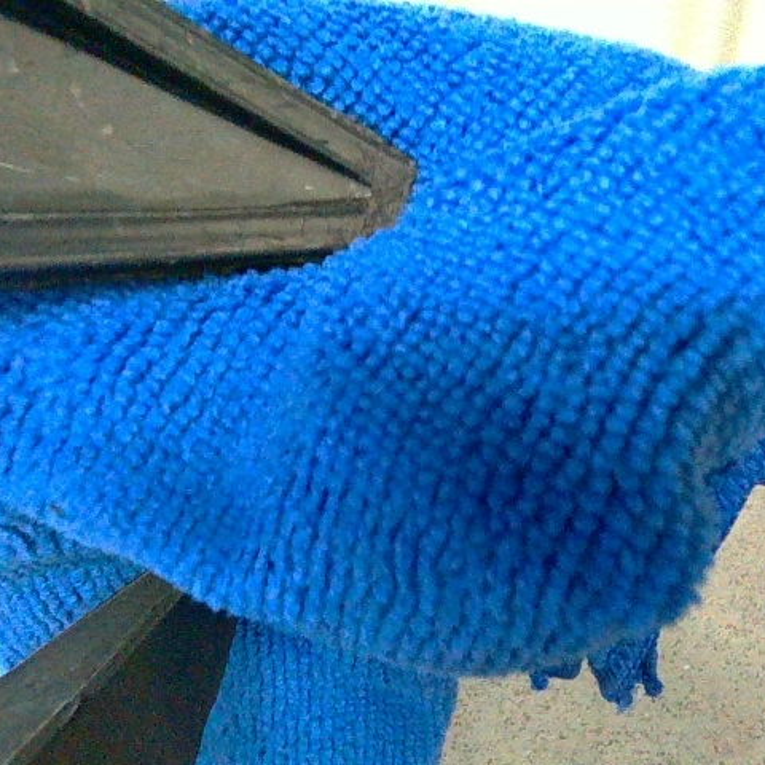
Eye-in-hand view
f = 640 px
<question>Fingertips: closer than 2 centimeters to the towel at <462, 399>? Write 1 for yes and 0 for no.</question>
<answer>0</answer>
